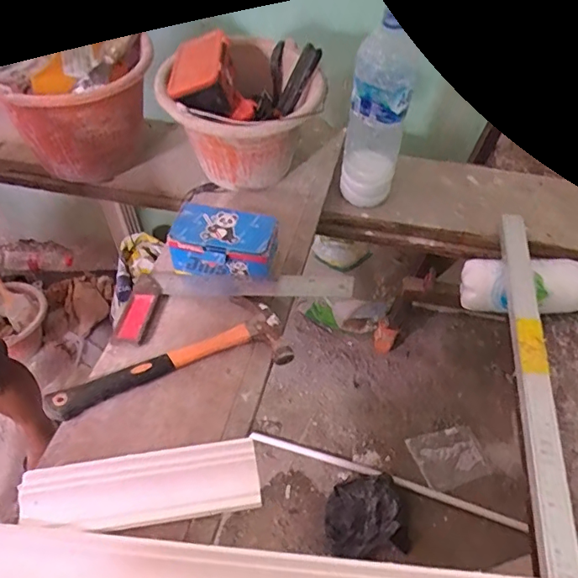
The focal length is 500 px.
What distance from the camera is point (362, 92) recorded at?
0.703m

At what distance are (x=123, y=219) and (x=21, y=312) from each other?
38.9 centimetres

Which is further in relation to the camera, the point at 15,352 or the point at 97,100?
the point at 15,352

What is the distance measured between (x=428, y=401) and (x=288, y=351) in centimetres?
98.8

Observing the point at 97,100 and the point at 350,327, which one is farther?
the point at 350,327

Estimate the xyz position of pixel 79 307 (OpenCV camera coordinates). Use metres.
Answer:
(-0.660, 0.057, 1.582)

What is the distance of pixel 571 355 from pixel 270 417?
0.865m

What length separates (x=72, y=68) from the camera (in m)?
0.768

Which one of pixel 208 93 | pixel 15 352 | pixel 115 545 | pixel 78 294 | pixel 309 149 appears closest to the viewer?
pixel 115 545

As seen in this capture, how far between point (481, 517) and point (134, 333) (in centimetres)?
103.9

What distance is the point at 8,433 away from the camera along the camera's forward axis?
1.295m

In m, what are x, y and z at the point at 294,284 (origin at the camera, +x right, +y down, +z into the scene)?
(0.007, -0.006, 0.661)

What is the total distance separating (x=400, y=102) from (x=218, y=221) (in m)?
0.299

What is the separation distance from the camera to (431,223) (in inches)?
33.26

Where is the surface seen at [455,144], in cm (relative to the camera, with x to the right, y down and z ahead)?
(41.2, -35.6, 124.1)

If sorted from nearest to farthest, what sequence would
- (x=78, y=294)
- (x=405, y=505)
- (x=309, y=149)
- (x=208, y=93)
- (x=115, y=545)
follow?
(x=115, y=545) → (x=208, y=93) → (x=309, y=149) → (x=405, y=505) → (x=78, y=294)

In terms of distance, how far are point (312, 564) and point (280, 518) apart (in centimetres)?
84.7

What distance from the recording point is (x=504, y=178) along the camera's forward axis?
0.929 metres

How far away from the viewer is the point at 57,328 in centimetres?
158.7

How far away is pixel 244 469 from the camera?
1.739 ft

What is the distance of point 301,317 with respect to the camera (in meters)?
1.657

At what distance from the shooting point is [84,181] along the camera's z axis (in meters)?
0.888

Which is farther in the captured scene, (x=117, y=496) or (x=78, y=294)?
(x=78, y=294)
